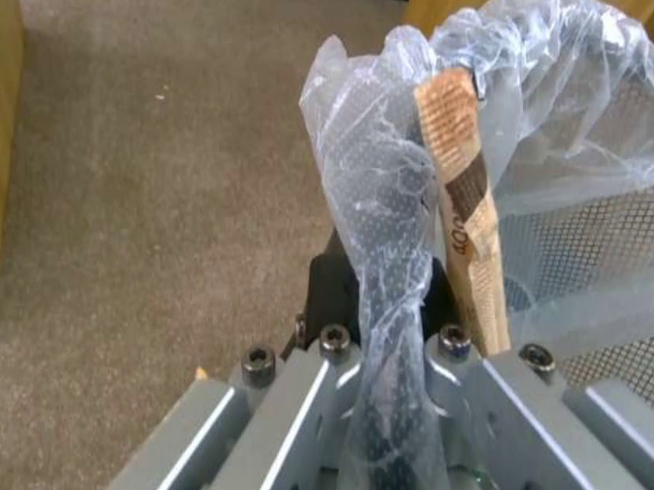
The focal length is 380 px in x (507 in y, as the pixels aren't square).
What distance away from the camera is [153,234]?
0.46 metres

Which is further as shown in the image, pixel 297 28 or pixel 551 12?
pixel 297 28

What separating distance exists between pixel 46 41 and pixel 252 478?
2.241 feet

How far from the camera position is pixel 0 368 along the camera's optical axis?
1.126 ft

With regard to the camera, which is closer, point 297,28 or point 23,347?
point 23,347

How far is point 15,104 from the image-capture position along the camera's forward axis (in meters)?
0.48

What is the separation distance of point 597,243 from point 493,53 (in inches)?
4.56

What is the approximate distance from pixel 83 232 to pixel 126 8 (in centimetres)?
37.7

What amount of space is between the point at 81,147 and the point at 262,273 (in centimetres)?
26.1

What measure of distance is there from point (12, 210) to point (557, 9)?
20.19 inches

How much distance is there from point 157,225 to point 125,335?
115 mm

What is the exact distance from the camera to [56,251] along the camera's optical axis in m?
0.41

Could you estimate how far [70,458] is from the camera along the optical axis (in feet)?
1.07

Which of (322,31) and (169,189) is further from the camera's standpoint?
(322,31)

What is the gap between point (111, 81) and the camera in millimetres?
562

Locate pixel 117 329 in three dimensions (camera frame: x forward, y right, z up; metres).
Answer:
(0.392, -0.214, -0.065)

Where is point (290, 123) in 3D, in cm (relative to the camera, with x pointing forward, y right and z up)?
(64.9, -6.0, 15.4)

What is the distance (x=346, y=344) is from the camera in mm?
97

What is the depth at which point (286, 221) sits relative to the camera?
53.7cm

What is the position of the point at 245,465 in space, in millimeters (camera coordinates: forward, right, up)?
(66, -14, -29)

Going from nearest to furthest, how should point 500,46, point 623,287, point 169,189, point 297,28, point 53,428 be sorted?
1. point 500,46
2. point 623,287
3. point 53,428
4. point 169,189
5. point 297,28

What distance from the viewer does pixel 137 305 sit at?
1.348ft

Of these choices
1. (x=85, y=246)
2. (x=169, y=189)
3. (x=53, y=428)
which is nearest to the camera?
(x=53, y=428)
